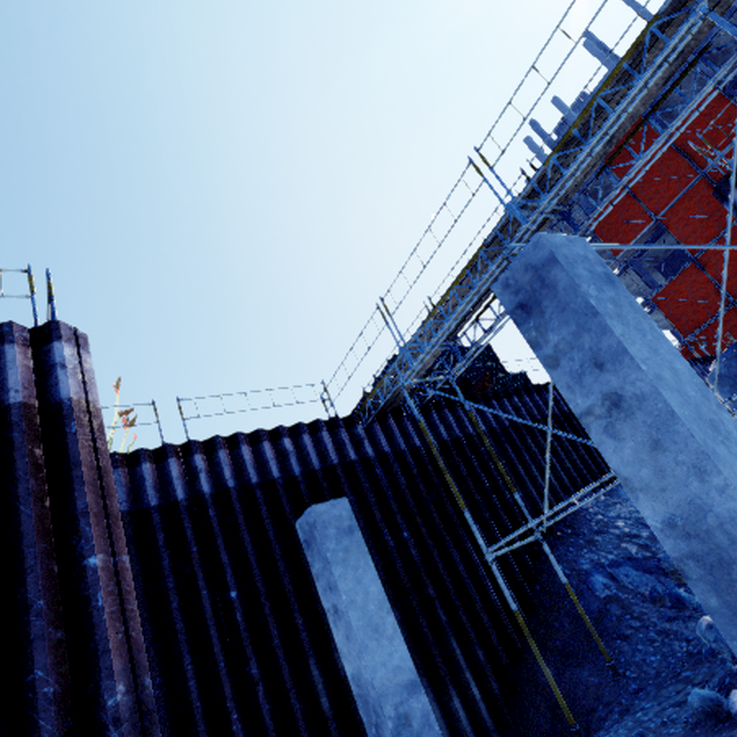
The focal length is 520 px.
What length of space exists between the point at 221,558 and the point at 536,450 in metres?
9.61

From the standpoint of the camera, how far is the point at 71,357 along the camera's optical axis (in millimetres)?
6876

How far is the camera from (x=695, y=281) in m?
34.9

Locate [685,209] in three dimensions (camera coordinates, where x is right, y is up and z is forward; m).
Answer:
(21.97, 11.01, 35.01)

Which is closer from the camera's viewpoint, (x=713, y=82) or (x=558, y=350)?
(x=558, y=350)

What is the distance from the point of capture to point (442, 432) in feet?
47.1

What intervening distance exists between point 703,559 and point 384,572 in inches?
355

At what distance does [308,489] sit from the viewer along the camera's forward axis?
11.7 metres

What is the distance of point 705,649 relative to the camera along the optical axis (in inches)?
334

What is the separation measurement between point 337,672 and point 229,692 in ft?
6.38

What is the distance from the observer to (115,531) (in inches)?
238

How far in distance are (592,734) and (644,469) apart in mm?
8292

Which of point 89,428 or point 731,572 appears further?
point 89,428

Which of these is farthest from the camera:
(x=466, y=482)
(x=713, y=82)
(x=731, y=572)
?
(x=466, y=482)

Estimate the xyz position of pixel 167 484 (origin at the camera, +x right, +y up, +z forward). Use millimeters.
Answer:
(-3931, -2262, 10532)

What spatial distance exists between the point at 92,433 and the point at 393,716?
488 cm

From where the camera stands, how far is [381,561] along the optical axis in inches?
453

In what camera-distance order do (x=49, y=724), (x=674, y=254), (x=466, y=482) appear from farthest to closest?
1. (x=674, y=254)
2. (x=466, y=482)
3. (x=49, y=724)

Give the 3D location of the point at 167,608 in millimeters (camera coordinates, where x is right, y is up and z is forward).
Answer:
(-3426, -4105, 9244)

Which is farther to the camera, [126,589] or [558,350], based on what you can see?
[126,589]

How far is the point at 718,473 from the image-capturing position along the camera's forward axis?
295 centimetres

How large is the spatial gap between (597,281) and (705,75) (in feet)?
133

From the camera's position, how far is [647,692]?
28.5 ft
